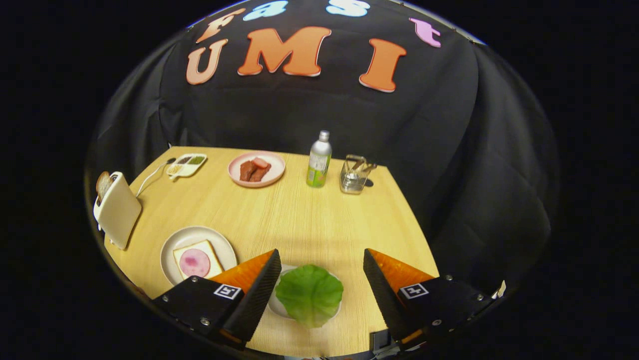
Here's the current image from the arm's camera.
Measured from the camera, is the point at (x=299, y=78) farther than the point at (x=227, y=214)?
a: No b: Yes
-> b
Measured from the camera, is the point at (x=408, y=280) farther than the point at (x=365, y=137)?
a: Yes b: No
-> b
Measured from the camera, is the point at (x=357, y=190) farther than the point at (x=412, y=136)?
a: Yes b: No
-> b
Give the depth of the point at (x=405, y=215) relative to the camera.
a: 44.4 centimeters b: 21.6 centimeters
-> a
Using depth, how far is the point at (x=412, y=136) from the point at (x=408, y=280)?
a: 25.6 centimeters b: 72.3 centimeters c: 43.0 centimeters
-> b
